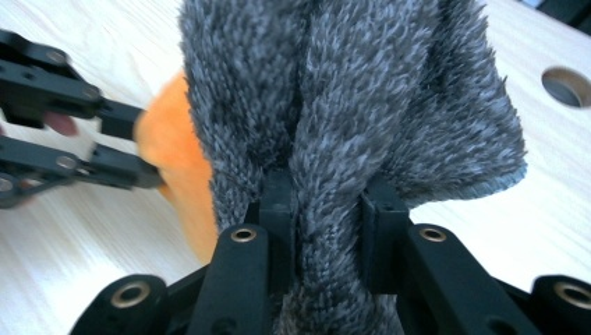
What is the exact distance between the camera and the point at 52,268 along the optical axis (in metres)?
0.190

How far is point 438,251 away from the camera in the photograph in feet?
0.207

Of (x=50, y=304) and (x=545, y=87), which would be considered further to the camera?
(x=545, y=87)

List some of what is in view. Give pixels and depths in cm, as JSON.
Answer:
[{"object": "grey fuzzy cloth", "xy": [349, 90], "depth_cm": 7.6}]

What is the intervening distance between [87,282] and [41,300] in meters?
0.026

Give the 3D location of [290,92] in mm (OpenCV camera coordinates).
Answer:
(-1, -20, 84)

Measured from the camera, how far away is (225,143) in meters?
0.087

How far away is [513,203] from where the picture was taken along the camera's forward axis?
226mm

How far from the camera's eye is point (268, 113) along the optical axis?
84mm

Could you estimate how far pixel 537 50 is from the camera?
303 millimetres

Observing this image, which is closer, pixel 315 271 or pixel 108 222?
pixel 315 271

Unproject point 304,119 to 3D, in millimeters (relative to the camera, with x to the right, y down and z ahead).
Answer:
(3, -13, 82)

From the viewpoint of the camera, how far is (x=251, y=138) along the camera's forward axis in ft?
0.289

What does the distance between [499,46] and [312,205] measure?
32.8 cm

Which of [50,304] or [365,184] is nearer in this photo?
[365,184]

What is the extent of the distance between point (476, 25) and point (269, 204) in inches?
3.05

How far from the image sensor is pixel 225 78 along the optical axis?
0.081 metres
